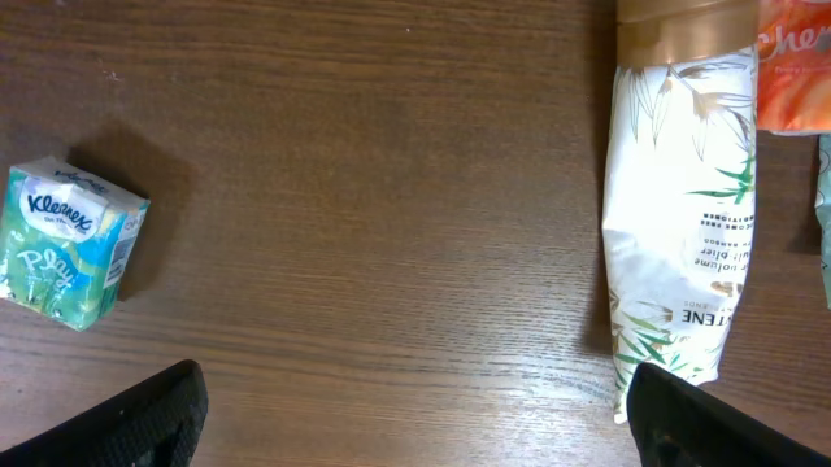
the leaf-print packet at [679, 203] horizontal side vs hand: right
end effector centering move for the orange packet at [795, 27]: 170 mm right, 77 mm up
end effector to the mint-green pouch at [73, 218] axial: 109 mm
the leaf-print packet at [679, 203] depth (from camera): 183 mm
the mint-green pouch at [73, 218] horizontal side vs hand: left
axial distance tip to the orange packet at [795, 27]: 137 mm
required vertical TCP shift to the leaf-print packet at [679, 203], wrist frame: 7 mm up
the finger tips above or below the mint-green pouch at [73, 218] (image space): below
